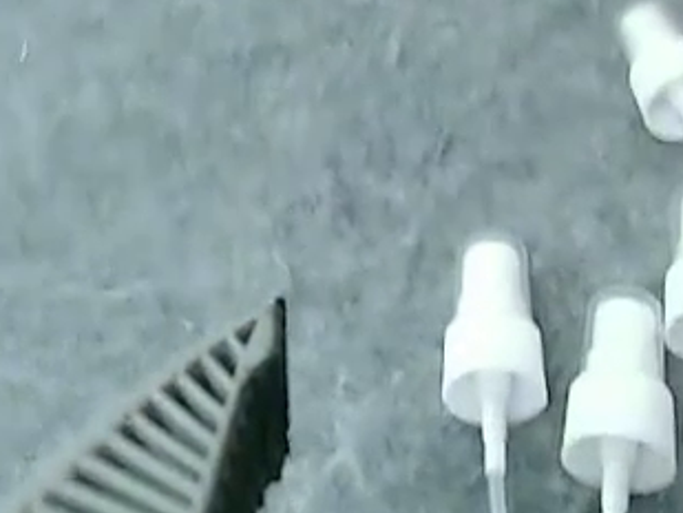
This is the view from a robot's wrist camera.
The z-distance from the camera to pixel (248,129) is 284 mm.
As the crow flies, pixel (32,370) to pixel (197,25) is 122 mm.
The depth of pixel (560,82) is 272 mm.
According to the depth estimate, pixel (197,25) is 314 mm from the camera.
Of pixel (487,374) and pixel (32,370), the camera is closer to pixel (487,374).
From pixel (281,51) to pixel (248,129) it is 32 mm.
